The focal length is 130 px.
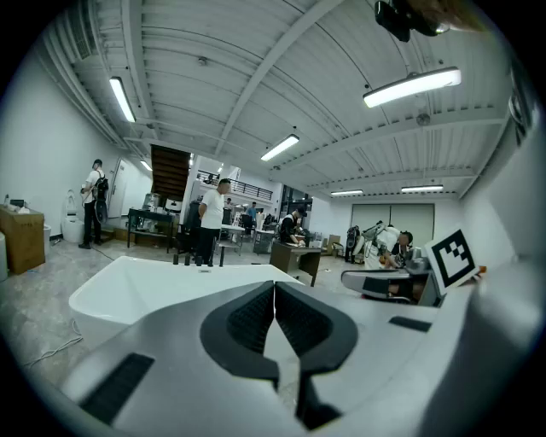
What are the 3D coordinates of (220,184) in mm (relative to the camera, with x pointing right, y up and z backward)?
(-875, 557, -2057)

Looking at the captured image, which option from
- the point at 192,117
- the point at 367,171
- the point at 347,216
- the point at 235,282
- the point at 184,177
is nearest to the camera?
the point at 235,282

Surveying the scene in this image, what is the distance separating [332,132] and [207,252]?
3230 millimetres

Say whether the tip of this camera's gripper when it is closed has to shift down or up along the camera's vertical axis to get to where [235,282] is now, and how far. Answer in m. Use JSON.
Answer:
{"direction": "down", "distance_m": 0.469}

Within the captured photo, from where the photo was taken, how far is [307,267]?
2.441 meters

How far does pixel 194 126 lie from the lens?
2.359 meters

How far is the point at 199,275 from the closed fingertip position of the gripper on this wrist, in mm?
1070

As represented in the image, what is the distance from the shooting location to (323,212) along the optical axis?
6315 mm

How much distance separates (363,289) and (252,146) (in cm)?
362.4

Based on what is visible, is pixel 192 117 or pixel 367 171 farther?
pixel 367 171

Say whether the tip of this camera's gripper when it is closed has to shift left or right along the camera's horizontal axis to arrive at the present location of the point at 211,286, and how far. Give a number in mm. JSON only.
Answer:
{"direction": "left", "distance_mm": 447}

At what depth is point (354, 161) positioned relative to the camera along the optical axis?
285.3cm

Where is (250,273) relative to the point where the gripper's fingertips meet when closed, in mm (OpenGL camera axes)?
(-220, -487, -1067)

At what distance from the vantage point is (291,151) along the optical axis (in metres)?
3.083

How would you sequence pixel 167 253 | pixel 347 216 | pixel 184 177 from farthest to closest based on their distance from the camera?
1. pixel 347 216
2. pixel 184 177
3. pixel 167 253

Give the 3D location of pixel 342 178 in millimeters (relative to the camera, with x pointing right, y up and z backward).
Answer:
(2418, 1344, -4030)

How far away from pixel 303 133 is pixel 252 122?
1.054 m

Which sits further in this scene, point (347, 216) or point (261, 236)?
point (347, 216)

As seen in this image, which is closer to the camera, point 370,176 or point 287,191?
point 370,176

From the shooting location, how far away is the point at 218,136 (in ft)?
9.040

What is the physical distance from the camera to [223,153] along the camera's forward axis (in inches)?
136.50

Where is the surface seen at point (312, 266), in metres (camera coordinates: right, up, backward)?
(0.778, -0.949, -2.340)

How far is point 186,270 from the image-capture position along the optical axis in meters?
0.898

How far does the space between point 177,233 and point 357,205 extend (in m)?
7.145

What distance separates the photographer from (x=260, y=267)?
1.380 meters

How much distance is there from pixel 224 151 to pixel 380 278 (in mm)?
4248

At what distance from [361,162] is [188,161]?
203.58 inches
